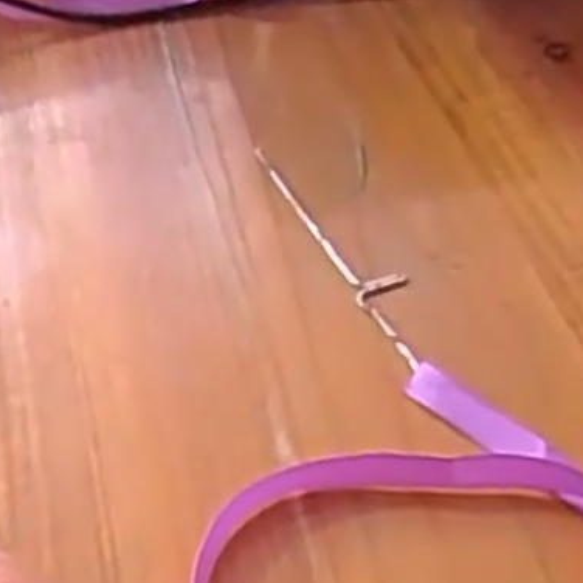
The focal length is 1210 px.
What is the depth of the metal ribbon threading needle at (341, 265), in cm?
35.2
